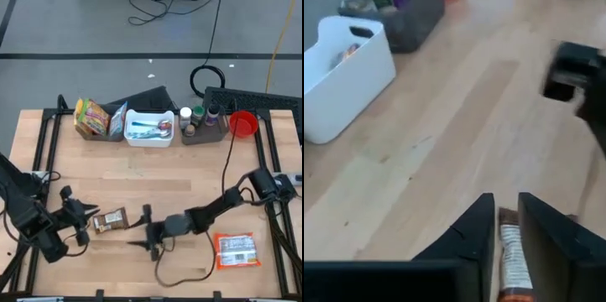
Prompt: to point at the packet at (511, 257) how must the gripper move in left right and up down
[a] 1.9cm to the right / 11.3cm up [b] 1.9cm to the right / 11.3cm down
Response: b

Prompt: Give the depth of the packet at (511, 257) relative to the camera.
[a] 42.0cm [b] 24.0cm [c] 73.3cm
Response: b

